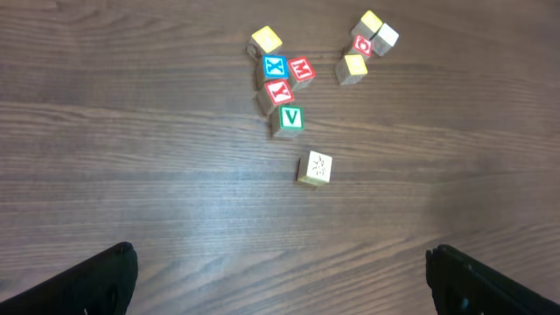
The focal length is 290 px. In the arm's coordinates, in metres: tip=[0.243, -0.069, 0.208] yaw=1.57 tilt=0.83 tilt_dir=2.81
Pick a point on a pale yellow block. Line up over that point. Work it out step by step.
Pale yellow block: at (265, 36)
Where the gripper would land: (205, 253)
Offset right in the image ≈ 0.044 m
Offset up in the image ≈ 0.256 m
Image right, in the arm's axes = (cos(yaw), sin(yaw)) = (cos(1.57), sin(1.57)) = (0.001, 1.000)
Image up, in the arm's axes = (-sin(yaw), cos(yaw)) = (-1.000, 0.001)
Move = offset right × image right + offset up × image up = 0.044 × (0.001, 1.000) + 0.256 × (-1.000, 0.001) = (-0.256, 0.044) m
Goal = tip + move = (0.243, -0.069) + (-0.256, 0.044) = (-0.013, -0.025) m
Length of the move = √((-0.256)² + 0.044²) = 0.260 m
Lined up to begin with (within 0.02 m)? 0.260 ≥ 0.02, so no
